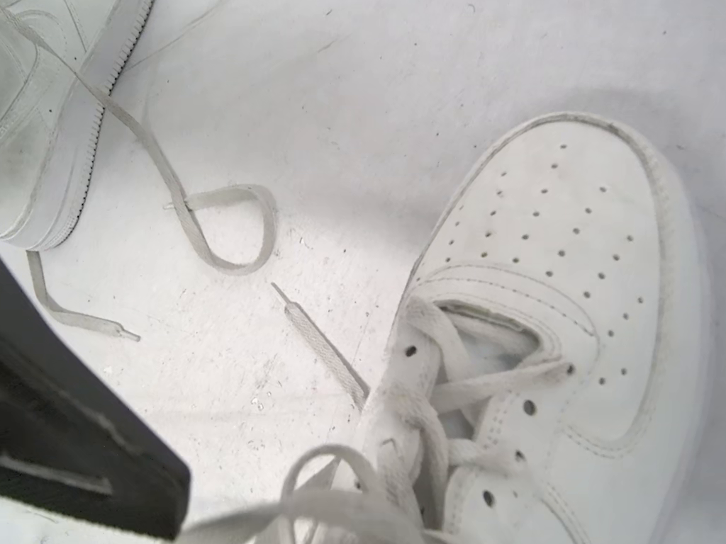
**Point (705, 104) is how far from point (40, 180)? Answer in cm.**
Close to 38.0 centimetres.

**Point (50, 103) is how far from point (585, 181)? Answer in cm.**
Close to 34.9 centimetres.

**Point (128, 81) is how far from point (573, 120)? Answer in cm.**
Close to 34.1 centimetres.

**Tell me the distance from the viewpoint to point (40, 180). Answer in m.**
Close to 0.325 metres.

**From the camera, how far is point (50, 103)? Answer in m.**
The camera is 0.328 metres from point (50, 103).

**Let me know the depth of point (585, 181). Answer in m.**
I'd estimate 0.156 metres.

